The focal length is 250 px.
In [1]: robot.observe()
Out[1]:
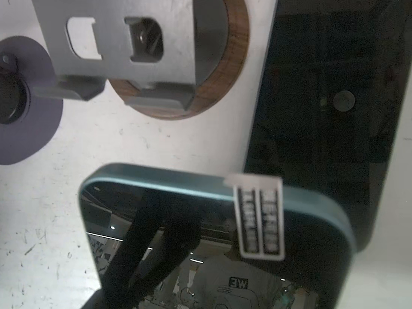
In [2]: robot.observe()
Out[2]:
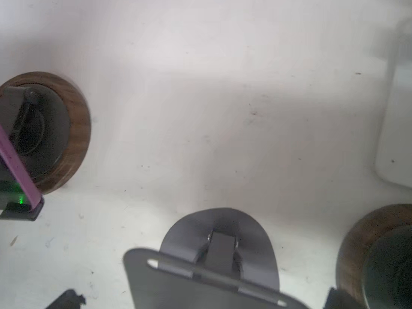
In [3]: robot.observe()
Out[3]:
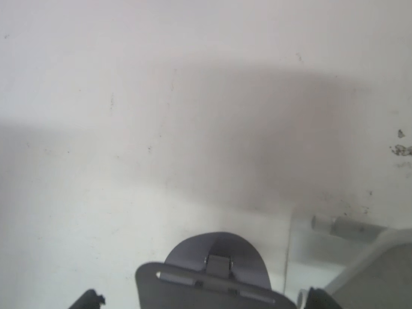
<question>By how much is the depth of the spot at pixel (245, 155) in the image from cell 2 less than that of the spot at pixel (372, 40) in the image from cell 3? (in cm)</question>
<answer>4.2 centimetres</answer>
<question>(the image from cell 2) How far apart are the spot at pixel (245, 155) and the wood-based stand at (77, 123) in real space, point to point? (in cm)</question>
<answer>13.0 centimetres</answer>
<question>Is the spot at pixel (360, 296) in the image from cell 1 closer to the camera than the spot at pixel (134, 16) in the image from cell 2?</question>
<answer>yes</answer>
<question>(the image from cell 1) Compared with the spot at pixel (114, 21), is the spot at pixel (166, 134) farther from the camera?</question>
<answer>yes</answer>
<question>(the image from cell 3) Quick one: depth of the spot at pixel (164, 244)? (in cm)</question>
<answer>19.7 centimetres</answer>
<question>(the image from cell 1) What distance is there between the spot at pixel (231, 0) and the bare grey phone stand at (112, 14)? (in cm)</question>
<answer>7.7 centimetres</answer>
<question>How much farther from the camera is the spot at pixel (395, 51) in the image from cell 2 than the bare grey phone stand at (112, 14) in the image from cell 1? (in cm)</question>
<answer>9.0 centimetres</answer>
